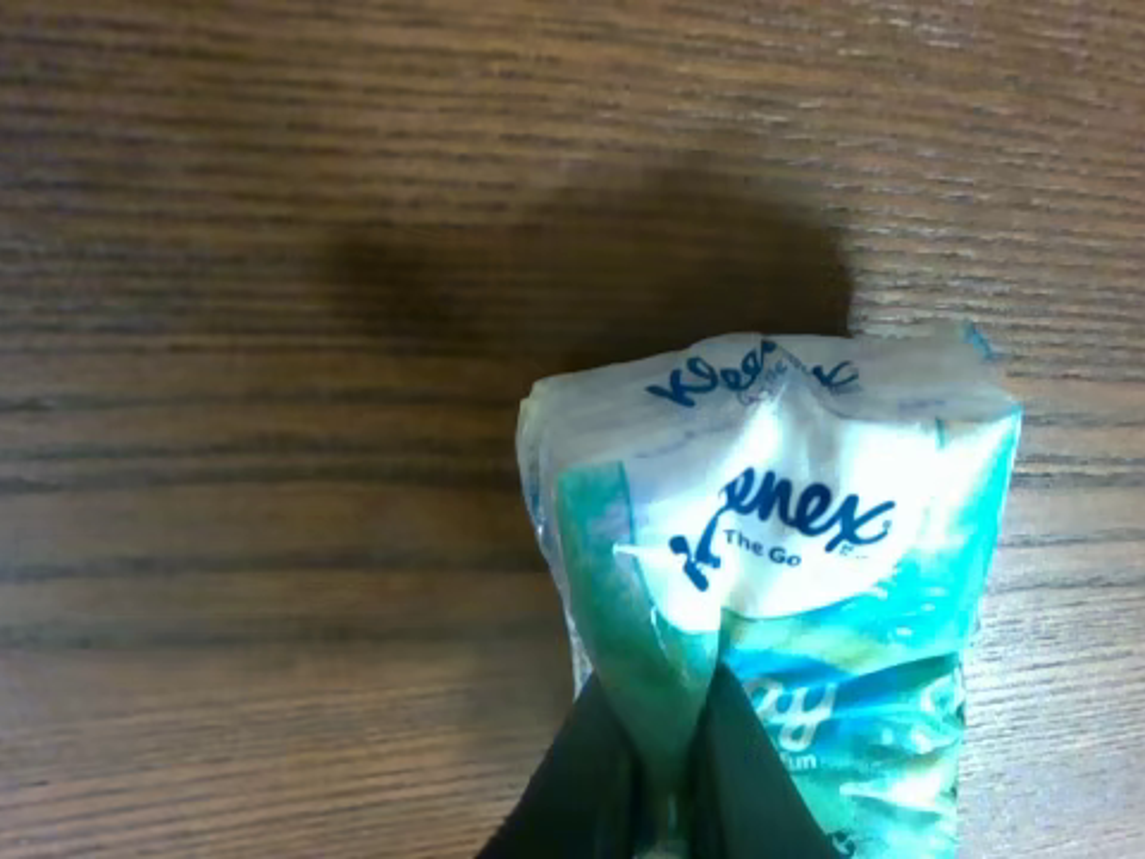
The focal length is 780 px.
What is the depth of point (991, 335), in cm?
10.8
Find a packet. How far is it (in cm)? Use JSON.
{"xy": [766, 476], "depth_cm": 7.6}
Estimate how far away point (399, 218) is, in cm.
8.1
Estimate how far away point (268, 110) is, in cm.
7.5
